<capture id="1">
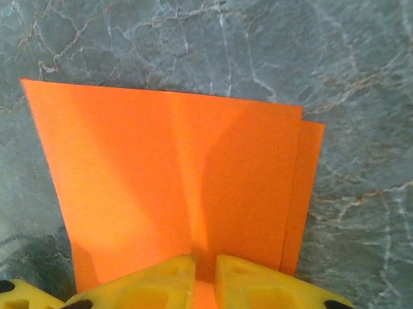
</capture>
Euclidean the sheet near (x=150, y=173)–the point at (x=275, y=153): 4 centimeters
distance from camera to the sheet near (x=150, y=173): 10 centimeters
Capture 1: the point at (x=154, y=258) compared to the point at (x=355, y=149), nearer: The point at (x=355, y=149)
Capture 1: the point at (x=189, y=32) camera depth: 8 centimeters
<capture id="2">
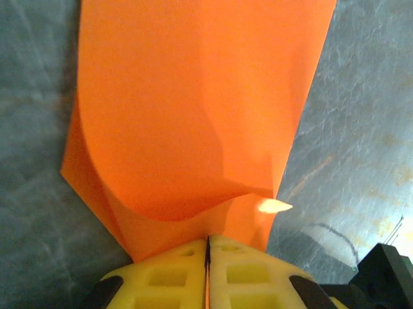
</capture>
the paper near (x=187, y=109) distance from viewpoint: 7 centimeters
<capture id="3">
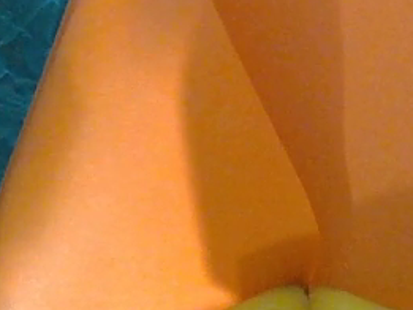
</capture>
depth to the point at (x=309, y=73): 9 centimeters
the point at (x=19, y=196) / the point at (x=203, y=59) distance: 4 centimeters
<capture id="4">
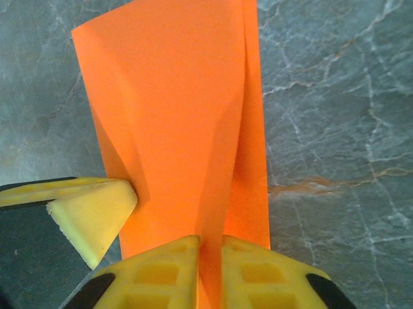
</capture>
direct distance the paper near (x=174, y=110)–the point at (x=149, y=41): 3 centimeters
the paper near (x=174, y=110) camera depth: 10 centimeters
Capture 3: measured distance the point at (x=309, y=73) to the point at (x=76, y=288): 5 centimeters
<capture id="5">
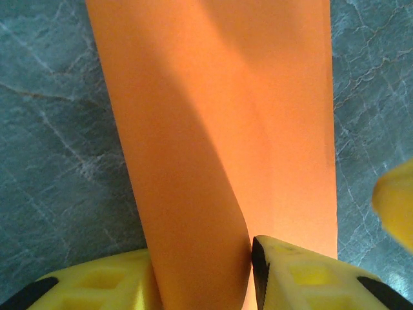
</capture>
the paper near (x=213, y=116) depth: 8 centimeters
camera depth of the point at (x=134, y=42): 7 centimeters
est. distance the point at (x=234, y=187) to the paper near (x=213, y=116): 3 centimeters
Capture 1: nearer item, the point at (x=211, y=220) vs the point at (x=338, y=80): The point at (x=338, y=80)
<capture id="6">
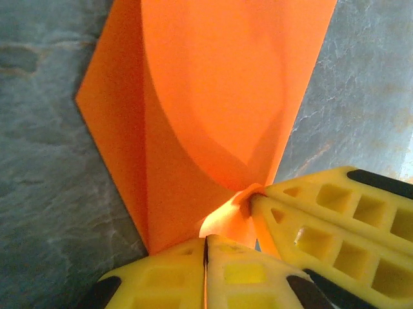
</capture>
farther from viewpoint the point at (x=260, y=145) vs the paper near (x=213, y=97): The point at (x=260, y=145)
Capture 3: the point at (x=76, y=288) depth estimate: 10 centimeters
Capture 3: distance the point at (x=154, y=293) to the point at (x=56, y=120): 3 centimeters
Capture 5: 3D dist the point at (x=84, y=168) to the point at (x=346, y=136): 11 centimeters
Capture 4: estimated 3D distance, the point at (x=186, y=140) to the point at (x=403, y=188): 7 centimeters
